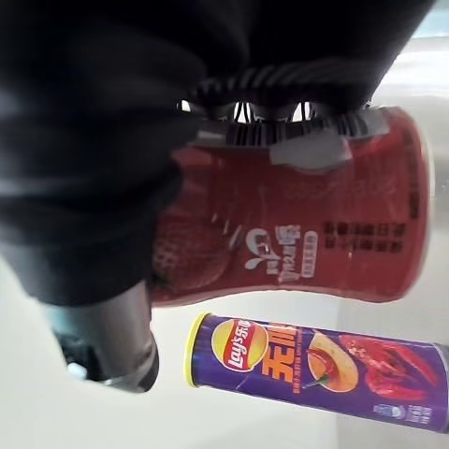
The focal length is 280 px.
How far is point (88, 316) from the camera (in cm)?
6.8
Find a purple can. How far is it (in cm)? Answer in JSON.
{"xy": [320, 370], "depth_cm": 22.5}
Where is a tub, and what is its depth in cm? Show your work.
Position in the image: (300, 224)
Edge pixels: (291, 122), (291, 290)
Span in pixels = 290 - 122 = 168 px
True span ~ 5.2 cm
Distance from the camera = focal length * true span / span in pixels = 280 * 5.2 / 168 = 8.7 cm
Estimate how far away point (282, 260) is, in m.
0.084
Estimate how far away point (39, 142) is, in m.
0.045
